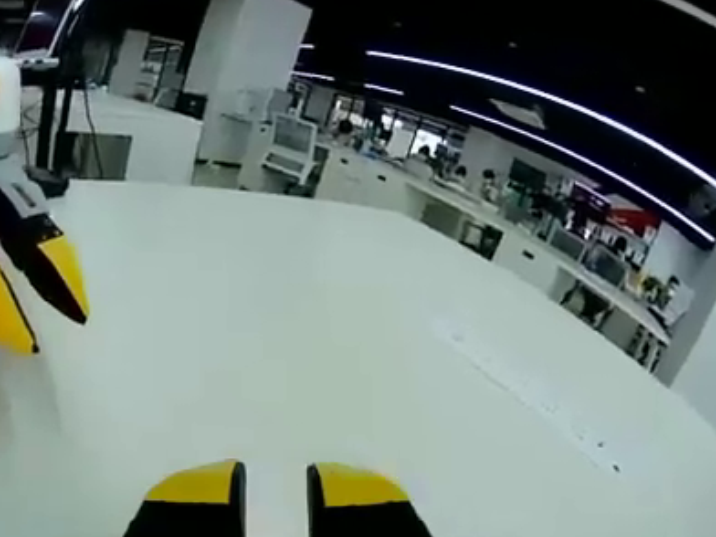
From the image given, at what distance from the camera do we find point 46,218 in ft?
0.522

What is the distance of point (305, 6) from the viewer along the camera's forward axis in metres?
4.225

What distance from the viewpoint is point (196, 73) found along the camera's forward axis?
13.587 feet

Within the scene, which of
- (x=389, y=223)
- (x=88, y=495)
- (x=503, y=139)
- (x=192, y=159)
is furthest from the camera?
(x=503, y=139)

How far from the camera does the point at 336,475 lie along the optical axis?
98mm

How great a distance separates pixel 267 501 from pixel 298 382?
0.101 m

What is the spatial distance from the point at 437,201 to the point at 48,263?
3045mm

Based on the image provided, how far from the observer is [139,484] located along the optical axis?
0.134 meters

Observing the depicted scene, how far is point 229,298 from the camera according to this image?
1.048 feet

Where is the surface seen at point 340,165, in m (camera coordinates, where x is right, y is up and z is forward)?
(-0.124, 0.853, 3.109)

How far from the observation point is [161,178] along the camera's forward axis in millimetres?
1832

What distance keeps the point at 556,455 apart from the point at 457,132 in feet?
17.300

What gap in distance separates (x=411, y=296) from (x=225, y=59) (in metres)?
4.478

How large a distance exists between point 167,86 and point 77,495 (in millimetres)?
5698

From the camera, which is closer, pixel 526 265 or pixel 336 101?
pixel 526 265

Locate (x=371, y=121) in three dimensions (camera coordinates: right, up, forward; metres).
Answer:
(0.246, 2.003, 5.010)

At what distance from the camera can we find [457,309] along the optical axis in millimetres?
516

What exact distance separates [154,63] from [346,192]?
378.8 cm

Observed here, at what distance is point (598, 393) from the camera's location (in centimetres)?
44.5

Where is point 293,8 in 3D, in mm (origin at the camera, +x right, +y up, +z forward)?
(-650, 3402, 4128)

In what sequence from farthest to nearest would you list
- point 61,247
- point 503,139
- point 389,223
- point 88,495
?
point 503,139 → point 389,223 → point 61,247 → point 88,495

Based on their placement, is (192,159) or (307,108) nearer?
(192,159)

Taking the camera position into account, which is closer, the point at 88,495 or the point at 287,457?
the point at 88,495
